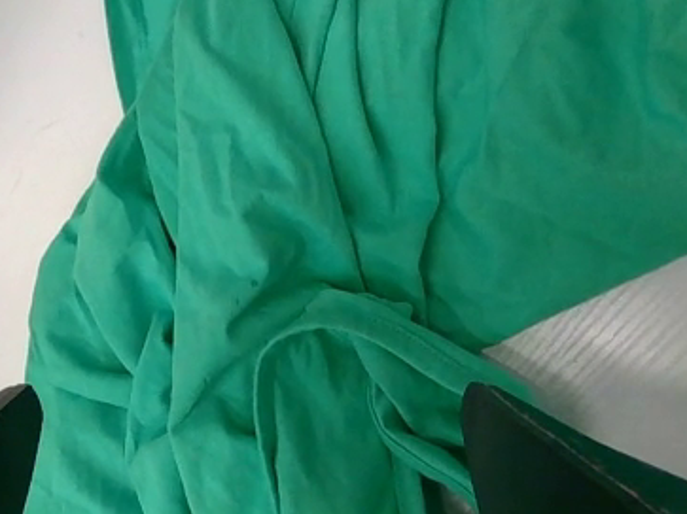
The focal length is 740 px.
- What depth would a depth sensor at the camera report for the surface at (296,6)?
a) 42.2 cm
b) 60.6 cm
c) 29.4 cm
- c
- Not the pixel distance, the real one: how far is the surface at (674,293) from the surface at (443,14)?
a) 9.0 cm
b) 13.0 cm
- b
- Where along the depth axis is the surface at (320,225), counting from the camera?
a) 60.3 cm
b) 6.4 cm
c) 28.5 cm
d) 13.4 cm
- c
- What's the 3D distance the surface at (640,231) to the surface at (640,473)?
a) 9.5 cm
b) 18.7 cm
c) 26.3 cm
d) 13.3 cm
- b
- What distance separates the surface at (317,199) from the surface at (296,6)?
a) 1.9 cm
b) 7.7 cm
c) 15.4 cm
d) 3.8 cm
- b
